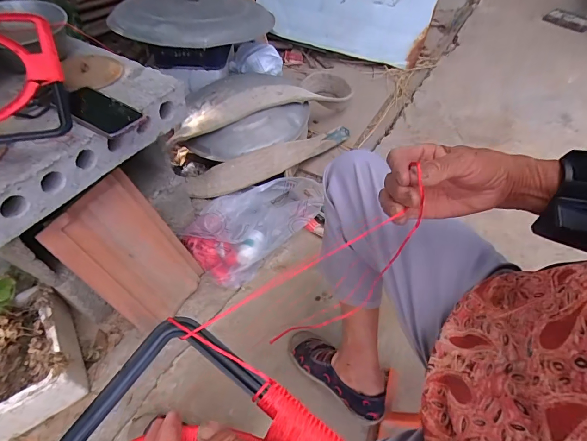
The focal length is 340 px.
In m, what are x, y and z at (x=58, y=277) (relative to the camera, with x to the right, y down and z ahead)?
(-0.464, 0.112, 0.672)

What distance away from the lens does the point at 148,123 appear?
2.197 feet

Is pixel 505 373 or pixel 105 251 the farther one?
pixel 105 251

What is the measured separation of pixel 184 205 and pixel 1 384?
0.527 metres

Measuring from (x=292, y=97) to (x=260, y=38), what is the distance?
1.922 ft

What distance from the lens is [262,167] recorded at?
1077 millimetres

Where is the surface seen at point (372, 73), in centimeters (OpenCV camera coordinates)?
(39.3, -73.1, 168.9)

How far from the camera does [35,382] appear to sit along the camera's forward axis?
0.624m

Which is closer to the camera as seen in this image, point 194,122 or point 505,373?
point 505,373

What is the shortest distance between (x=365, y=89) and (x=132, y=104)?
117.6 centimetres

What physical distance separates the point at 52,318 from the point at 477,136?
1569 mm

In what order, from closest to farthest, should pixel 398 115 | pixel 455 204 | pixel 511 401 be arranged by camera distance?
pixel 511 401
pixel 455 204
pixel 398 115

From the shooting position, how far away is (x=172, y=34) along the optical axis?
114.8 centimetres

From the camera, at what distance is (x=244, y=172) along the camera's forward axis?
1.077 meters

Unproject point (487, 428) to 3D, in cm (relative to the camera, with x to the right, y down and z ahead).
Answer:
(14.9, 16.0, 26.2)

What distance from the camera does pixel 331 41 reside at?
178.4cm

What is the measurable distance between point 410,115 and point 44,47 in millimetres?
1274

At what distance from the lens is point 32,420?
658mm

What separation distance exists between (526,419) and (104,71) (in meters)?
0.848

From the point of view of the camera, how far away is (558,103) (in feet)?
4.892

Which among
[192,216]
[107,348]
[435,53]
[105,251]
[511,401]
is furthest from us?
[435,53]

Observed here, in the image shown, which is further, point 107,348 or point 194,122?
point 194,122

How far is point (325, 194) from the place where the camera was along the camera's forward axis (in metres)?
0.572
